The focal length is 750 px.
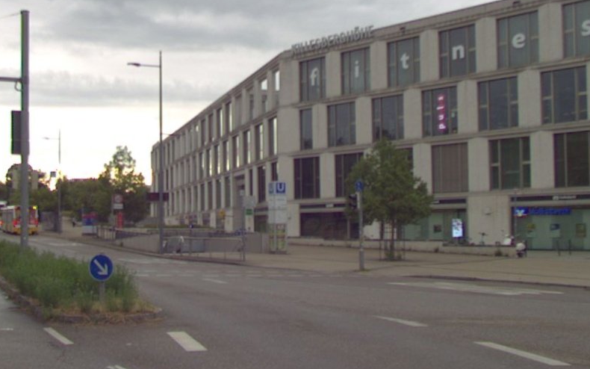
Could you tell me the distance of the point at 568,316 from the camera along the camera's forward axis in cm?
1428

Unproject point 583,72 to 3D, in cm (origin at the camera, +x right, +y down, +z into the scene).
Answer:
(1739, -664, 4902)

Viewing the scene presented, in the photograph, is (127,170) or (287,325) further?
(127,170)

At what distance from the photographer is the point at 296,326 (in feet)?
38.2

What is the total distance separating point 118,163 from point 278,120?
17.6m

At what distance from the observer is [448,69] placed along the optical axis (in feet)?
181

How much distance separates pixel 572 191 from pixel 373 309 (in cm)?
3788

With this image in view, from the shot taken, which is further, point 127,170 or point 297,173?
point 297,173

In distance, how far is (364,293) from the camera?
18.9 m

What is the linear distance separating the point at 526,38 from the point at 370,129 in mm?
12678

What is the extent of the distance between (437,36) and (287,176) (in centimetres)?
1631

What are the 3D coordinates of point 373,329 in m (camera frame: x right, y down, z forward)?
(1.13, 2.10, 11.38)

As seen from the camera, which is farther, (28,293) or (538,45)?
(538,45)

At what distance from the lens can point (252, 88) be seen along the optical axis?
7170 centimetres

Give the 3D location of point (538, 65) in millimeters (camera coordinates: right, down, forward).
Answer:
(15316, -7375, 50844)

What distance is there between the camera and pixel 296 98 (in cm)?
6326

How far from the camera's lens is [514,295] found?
18.9m

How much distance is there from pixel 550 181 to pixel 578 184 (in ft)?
5.40

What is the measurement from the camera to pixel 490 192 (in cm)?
5276

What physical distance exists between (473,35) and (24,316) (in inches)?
1820

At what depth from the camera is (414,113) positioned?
56143mm

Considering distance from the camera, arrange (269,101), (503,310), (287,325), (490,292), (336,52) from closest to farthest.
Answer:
1. (287,325)
2. (503,310)
3. (490,292)
4. (336,52)
5. (269,101)

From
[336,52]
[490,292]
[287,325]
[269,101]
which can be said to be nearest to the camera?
[287,325]
